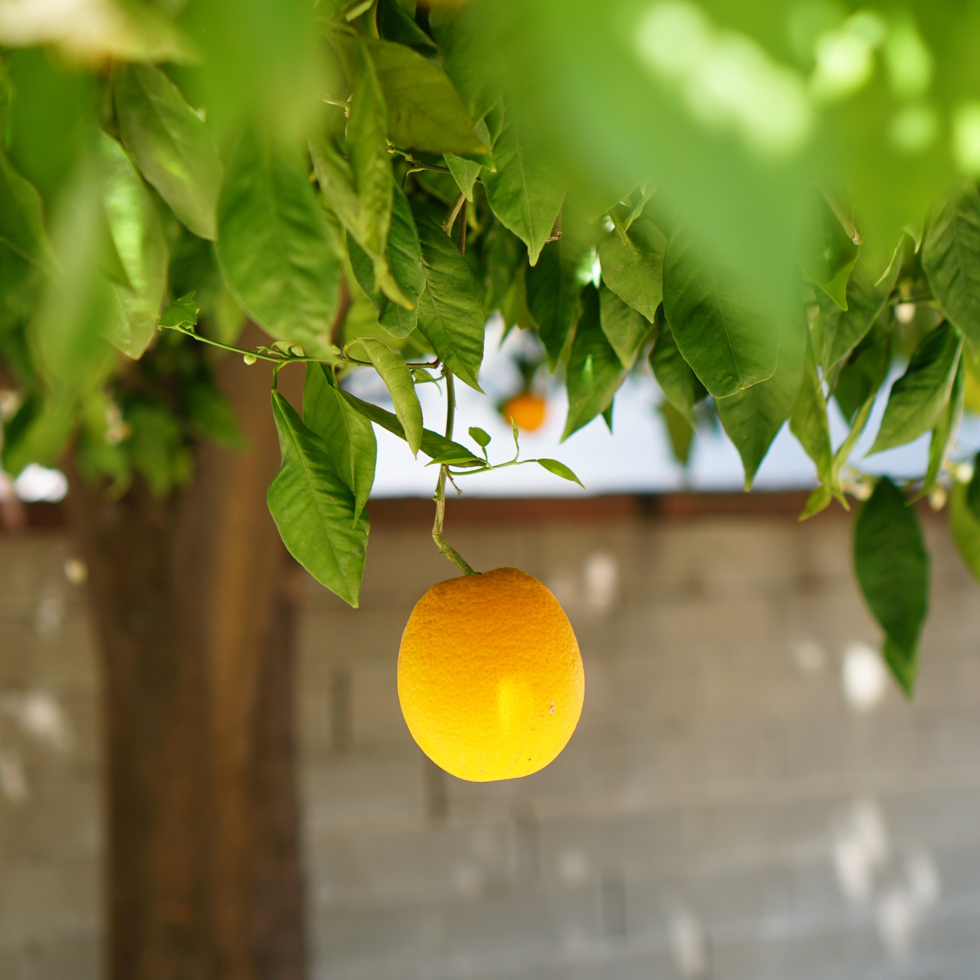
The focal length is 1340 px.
Input: Would the ripe orange near x=490, y=676 make it through a 3 cm-wide passage? Return a boolean.
Output: false
Input: What's the depth of the fruit stem near x=442, y=484 in this frame, in cm?
Output: about 54.1 cm
Input: Work out how far the fruit stem near x=442, y=484 is from the ripe orange near x=490, y=676. Use cm.
Output: about 8.1 cm
Input: Looking at the picture, what's the actual width of the fruit stem near x=442, y=484, in cm?
Output: about 0.3 cm
